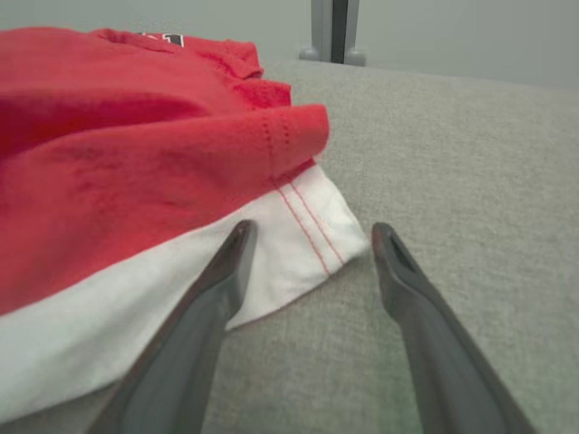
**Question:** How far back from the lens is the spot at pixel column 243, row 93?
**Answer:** 15.9 centimetres

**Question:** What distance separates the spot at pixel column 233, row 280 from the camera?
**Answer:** 8.4 centimetres

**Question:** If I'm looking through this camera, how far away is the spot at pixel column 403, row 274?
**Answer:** 8.1 centimetres

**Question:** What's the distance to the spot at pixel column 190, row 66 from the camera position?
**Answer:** 15.0 centimetres

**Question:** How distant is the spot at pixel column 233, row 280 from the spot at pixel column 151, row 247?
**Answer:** 4.1 centimetres

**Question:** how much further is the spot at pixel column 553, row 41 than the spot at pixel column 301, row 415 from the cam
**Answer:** 37.4 centimetres

